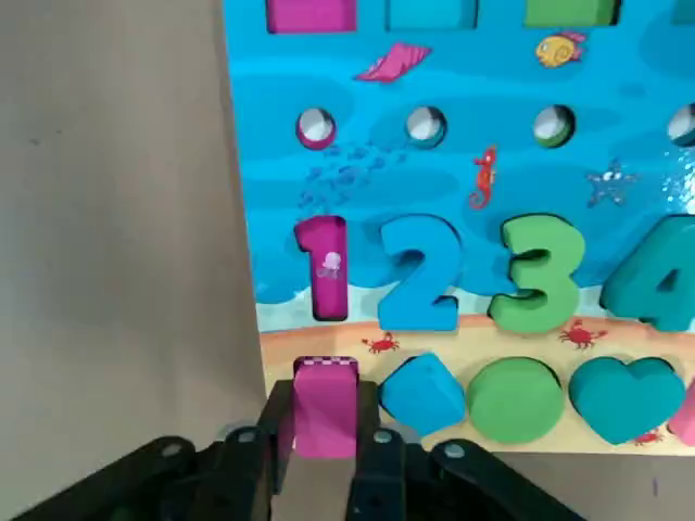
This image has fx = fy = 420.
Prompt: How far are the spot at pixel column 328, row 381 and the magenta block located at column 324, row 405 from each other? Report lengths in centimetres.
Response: 0.9 centimetres

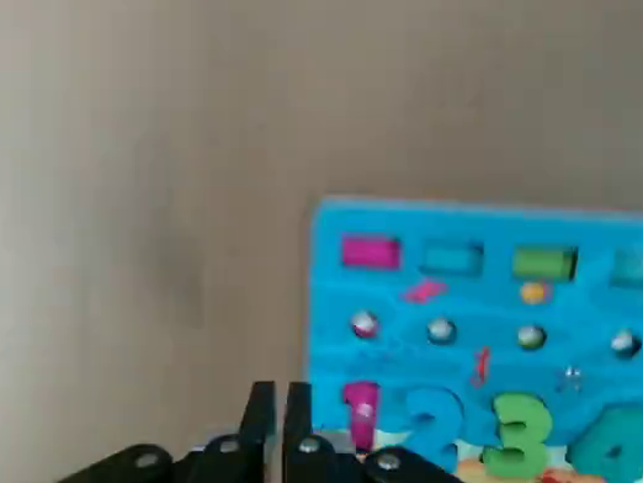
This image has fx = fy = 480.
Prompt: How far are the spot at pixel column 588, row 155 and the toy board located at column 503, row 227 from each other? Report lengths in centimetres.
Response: 4.4 centimetres

